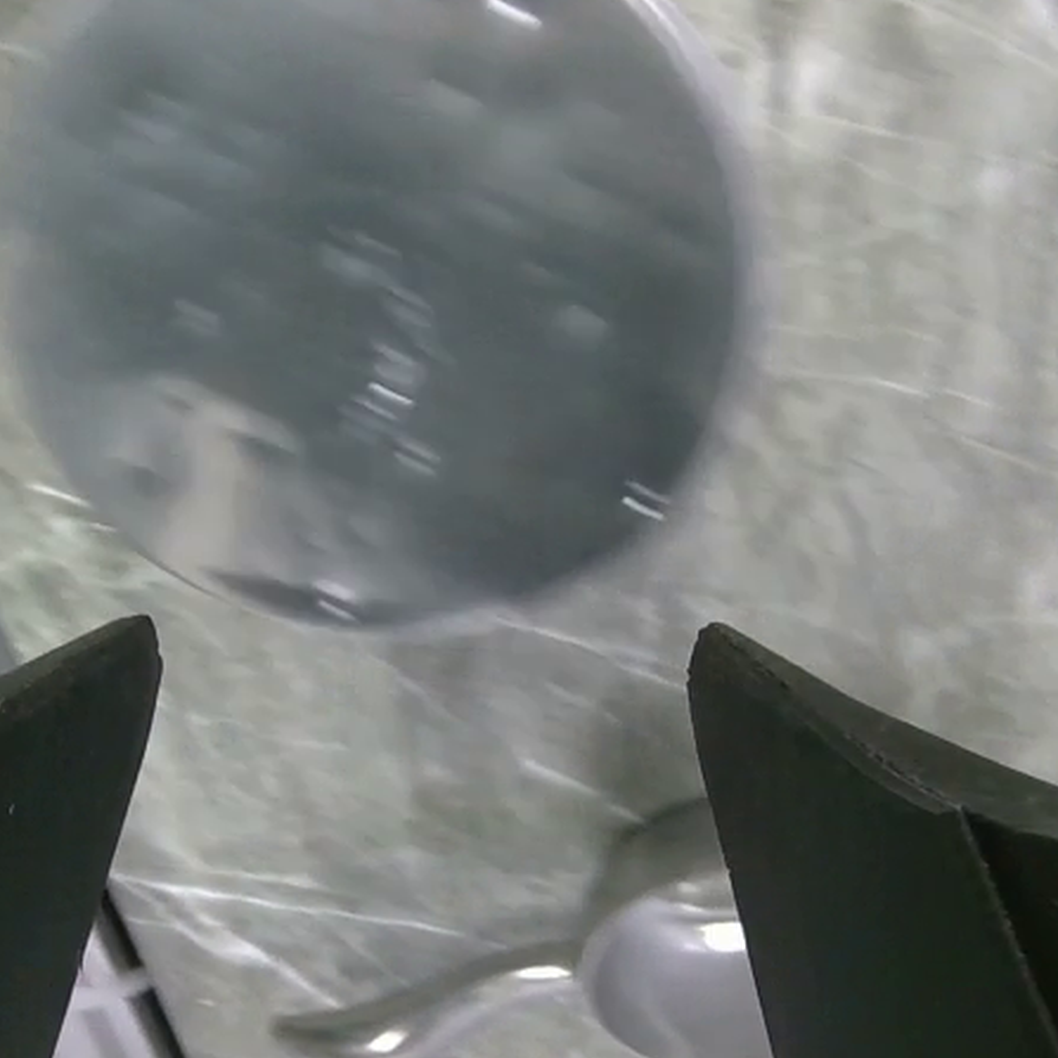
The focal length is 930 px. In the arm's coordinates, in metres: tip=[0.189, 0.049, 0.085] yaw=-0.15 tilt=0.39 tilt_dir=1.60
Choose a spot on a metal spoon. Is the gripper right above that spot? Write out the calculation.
Metal spoon: pixel (621, 971)
Where the gripper would land: (454, 448)
Offset right in the image ≈ 0.048 m
Offset up in the image ≈ -0.135 m
Image right, in the arm's axes = (cos(yaw), sin(yaw)) = (cos(-0.15), sin(-0.15)) = (0.989, -0.149)
Image up, in the arm's axes = (-sin(yaw), cos(yaw)) = (0.149, 0.989)
Move = offset right × image right + offset up × image up = 0.048 × (0.989, -0.149) + (-0.135) × (0.149, 0.989) = (0.027, -0.141) m
Goal = tip + move = (0.189, 0.049) + (0.027, -0.141) = (0.216, -0.092) m
Length of the move = √(0.027² + (-0.141)²) = 0.144 m
Lined up (within 0.02 m)? 0.144 ≥ 0.02, so no
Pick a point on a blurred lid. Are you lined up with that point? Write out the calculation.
Blurred lid: pixel (372, 294)
Where the gripper would land: (454, 448)
Offset right in the image ≈ -0.018 m
Offset up in the image ≈ 0.036 m
Image right, in the arm's axes = (cos(yaw), sin(yaw)) = (cos(-0.15), sin(-0.15)) = (0.989, -0.149)
Image up, in the arm's axes = (-sin(yaw), cos(yaw)) = (0.149, 0.989)
Move = offset right × image right + offset up × image up = -0.018 × (0.989, -0.149) + 0.036 × (0.149, 0.989) = (-0.012, 0.038) m
Goal = tip + move = (0.189, 0.049) + (-0.012, 0.038) = (0.177, 0.087) m
Length of the move = √((-0.012)² + 0.038²) = 0.040 m
Lined up (within 0.02 m)? 0.040 ≥ 0.02, so no
